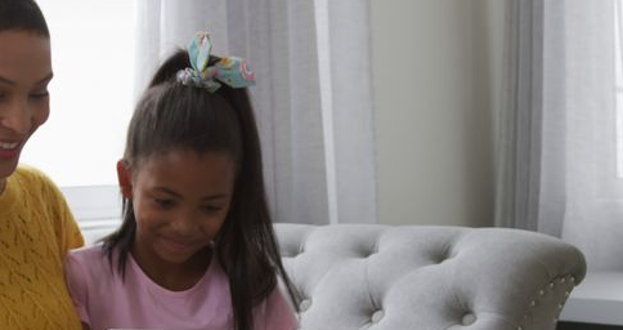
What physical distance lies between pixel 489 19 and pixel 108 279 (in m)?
1.96

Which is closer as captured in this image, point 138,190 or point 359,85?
point 138,190

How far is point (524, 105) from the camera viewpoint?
3072 mm

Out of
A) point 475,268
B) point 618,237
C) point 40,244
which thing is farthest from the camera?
point 618,237

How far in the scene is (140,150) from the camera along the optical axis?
149 centimetres

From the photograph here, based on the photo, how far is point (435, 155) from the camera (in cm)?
310

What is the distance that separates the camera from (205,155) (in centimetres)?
146

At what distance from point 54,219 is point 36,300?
0.20m

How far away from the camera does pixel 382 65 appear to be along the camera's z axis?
2965 mm

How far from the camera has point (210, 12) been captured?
7.70ft

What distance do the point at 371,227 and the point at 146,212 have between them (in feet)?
2.11

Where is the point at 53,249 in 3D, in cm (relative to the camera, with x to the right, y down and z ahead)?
(-32, 11, 149)

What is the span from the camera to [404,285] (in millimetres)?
1840

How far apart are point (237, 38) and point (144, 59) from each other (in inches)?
8.3

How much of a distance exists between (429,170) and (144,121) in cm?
167

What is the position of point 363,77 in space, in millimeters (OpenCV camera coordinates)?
(114, -190, 2657)

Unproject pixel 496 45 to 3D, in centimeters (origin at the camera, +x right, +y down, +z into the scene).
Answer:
(49, -32, 326)

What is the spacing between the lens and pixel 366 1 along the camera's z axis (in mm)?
2682

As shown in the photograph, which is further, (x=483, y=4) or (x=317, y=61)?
(x=483, y=4)

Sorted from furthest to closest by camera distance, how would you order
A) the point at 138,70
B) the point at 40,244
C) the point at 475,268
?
the point at 138,70, the point at 475,268, the point at 40,244

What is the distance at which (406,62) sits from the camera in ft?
9.93

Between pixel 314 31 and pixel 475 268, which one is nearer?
pixel 475 268

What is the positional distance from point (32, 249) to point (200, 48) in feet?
1.09
